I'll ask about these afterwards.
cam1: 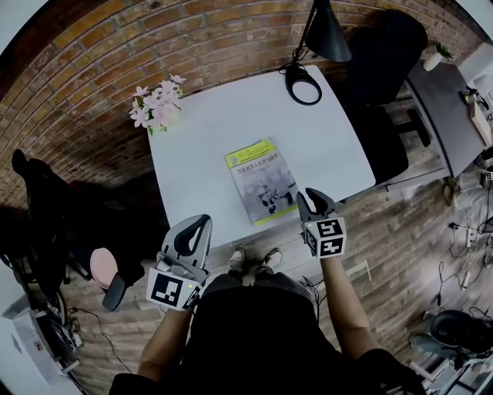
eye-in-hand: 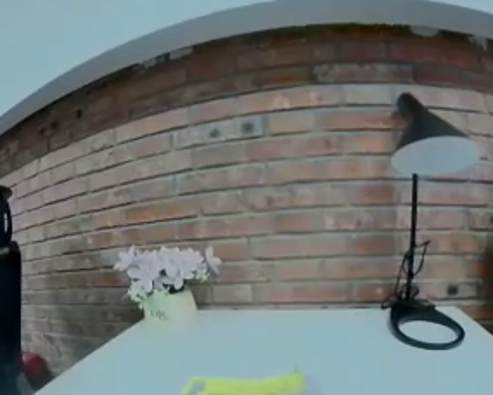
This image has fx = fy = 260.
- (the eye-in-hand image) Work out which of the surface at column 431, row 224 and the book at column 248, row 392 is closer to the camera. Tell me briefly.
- That's the book at column 248, row 392.
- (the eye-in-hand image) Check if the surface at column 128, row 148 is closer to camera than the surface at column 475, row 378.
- No.
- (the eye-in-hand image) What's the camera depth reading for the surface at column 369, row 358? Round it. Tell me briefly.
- It's about 34cm away.
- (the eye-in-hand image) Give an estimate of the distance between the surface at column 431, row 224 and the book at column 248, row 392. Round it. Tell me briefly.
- My estimate is 56cm.
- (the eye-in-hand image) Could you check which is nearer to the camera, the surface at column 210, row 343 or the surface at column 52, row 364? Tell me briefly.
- Should be the surface at column 210, row 343.
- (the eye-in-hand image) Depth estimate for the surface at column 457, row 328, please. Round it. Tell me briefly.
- Roughly 36cm.
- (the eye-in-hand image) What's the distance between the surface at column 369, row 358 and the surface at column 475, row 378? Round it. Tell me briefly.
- About 17cm apart.
